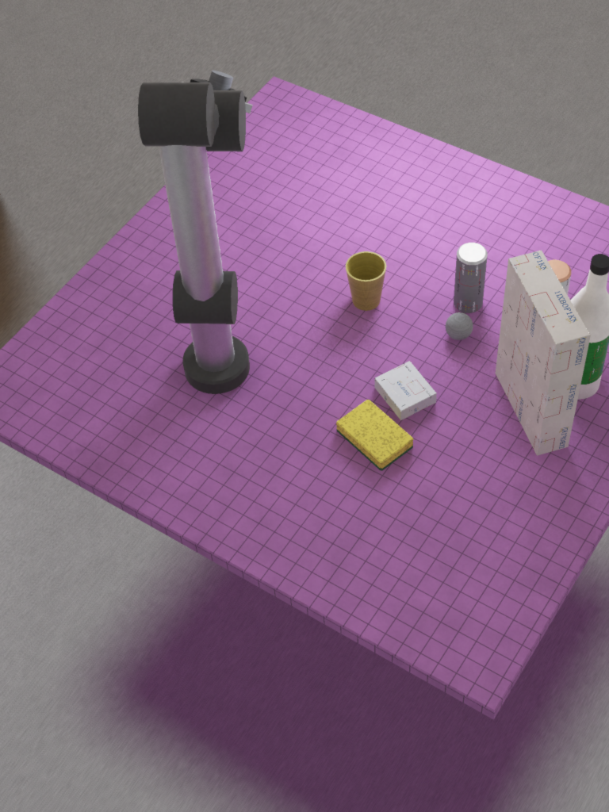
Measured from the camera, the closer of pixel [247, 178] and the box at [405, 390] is the box at [405, 390].
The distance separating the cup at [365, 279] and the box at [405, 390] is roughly 0.3m.
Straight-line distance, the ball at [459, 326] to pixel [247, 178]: 0.6m.
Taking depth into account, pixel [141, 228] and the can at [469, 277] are 0.7m apart.
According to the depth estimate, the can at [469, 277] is 2.2m from the camera.
